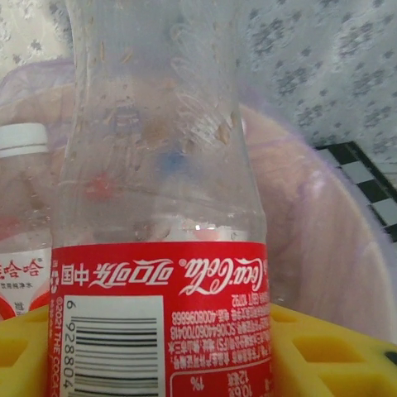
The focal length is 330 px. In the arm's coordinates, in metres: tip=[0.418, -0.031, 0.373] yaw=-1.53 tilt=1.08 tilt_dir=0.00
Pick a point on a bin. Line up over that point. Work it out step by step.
Bin: pixel (332, 248)
Going straight down, the gripper lands at: (159, 321)
Gap right in the picture ≈ 0.101 m
Gap up in the picture ≈ 0.058 m
Picture right, in the arm's axes = (cos(yaw), sin(yaw)) = (cos(-1.53), sin(-1.53)) = (0.041, -0.999)
Picture up, in the arm's axes = (-sin(yaw), cos(yaw)) = (0.999, 0.041)
Move = gap right × picture right + gap up × picture up = 0.101 × (0.041, -0.999) + 0.058 × (0.999, 0.041) = (0.062, -0.099) m
New position = tip + move = (0.418, -0.031) + (0.062, -0.099) = (0.480, -0.130) m
Length of the move = √(0.062² + (-0.099)²) = 0.117 m
Lined up to begin with (within 0.02 m)? 0.117 ≥ 0.02, so no
